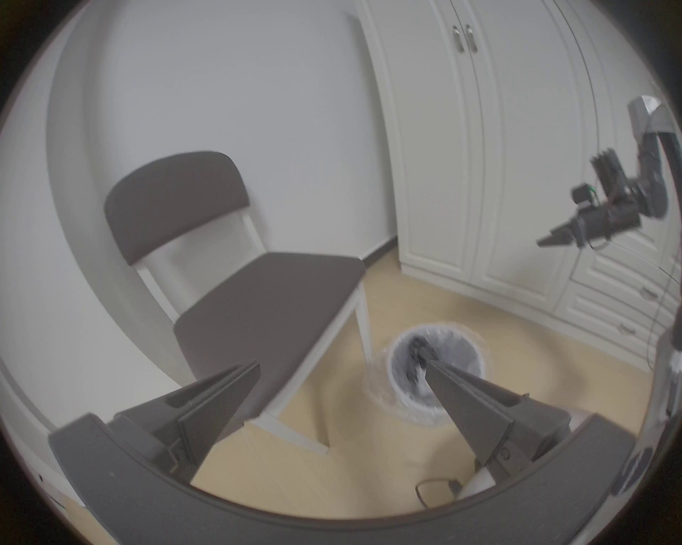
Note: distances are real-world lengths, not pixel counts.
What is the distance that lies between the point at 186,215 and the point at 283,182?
405 millimetres

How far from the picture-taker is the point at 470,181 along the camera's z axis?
0.543m

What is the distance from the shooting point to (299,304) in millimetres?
322

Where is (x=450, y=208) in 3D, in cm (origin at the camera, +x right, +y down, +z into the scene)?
(44.6, -26.3, 66.0)

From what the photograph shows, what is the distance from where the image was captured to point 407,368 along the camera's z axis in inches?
16.59

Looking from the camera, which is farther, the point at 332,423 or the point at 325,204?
the point at 325,204

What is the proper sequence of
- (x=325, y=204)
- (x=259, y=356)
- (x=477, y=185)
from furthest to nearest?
(x=325, y=204)
(x=477, y=185)
(x=259, y=356)

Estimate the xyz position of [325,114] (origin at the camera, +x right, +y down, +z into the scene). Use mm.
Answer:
(-74, -720, 670)

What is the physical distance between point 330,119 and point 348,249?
680 millimetres

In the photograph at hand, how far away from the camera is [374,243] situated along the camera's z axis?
1.189 meters

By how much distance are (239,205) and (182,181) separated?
7.07 inches

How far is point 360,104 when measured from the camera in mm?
761

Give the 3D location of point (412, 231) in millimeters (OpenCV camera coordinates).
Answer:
(352, -203, 865)

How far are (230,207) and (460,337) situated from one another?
71.7 cm

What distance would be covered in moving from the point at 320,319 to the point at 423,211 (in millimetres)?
716

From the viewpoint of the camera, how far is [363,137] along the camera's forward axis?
2.805 feet

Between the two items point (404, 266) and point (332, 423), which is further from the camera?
point (404, 266)

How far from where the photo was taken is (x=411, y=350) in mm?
438

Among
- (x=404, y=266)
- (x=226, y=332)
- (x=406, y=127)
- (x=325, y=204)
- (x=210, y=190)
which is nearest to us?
(x=226, y=332)

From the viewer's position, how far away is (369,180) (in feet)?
3.255

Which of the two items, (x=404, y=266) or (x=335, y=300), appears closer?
(x=335, y=300)

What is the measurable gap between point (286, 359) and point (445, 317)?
747 mm

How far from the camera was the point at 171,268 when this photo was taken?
47.1cm
